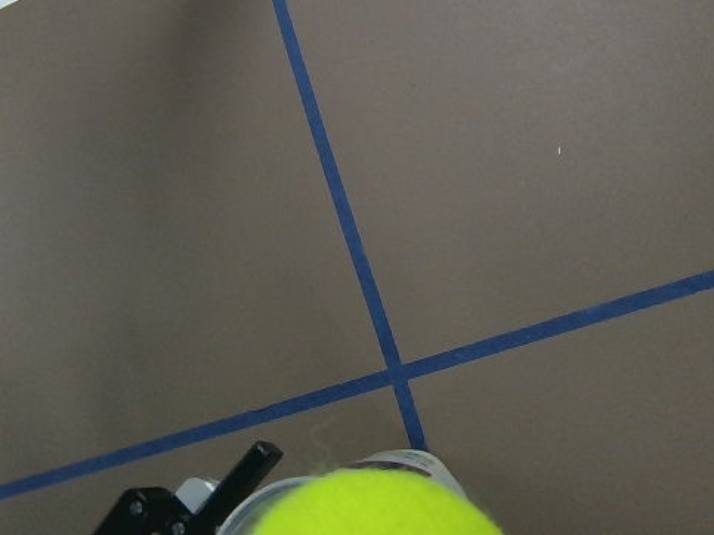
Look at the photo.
Range to pixel x=294, y=135? (Unit: cm) A rough figure will do. Spell it out.
forty-nine centimetres

What distance separates pixel x=135, y=395 from the camera? (Unit: cm) A rough figure will do. Spell it out.
forty-eight centimetres

Report the depth value at pixel x=293, y=198. (Unit: cm) A rough figure will do. Spell it out.
forty-eight centimetres

